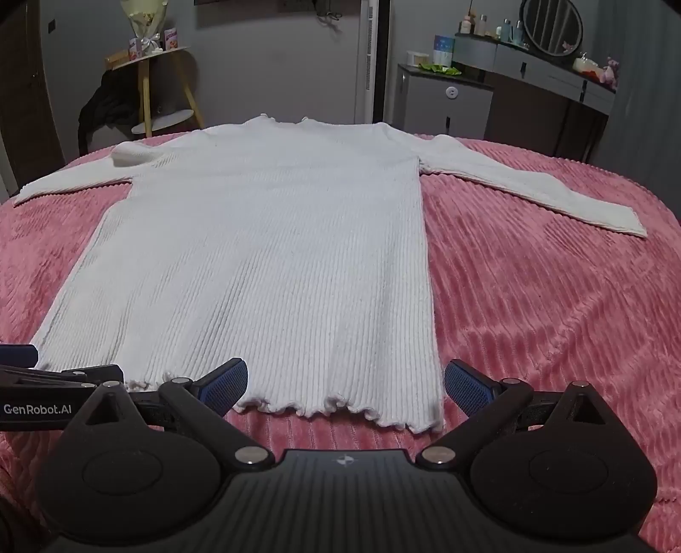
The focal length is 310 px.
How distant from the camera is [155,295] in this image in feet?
0.773

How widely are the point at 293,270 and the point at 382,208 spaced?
11.9 cm

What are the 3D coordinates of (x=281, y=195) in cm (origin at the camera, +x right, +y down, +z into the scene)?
(-7.0, -10.4, 33.7)

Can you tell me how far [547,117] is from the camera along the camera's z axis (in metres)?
1.468

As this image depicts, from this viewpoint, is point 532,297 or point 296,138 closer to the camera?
point 532,297

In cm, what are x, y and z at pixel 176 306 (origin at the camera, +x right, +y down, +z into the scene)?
(-13.3, 1.4, 22.7)

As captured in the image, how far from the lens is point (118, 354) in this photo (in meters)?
0.194

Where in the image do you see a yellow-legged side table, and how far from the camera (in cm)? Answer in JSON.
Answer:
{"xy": [146, 92], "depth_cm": 115.4}

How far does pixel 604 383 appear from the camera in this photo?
18.9 centimetres

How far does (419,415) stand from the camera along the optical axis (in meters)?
0.176

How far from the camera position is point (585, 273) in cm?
26.1

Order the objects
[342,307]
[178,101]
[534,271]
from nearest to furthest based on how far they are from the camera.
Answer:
[342,307] → [534,271] → [178,101]

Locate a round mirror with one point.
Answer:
(551,25)

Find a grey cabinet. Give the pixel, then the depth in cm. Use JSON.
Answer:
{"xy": [447, 101], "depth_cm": 117.4}

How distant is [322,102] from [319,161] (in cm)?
153.6

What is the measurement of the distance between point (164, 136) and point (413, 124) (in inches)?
43.75

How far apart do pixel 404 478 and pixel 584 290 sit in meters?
0.305

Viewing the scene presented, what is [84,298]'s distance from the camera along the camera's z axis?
0.229 m

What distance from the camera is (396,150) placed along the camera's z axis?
43.3 cm

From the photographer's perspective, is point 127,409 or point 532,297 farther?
point 532,297
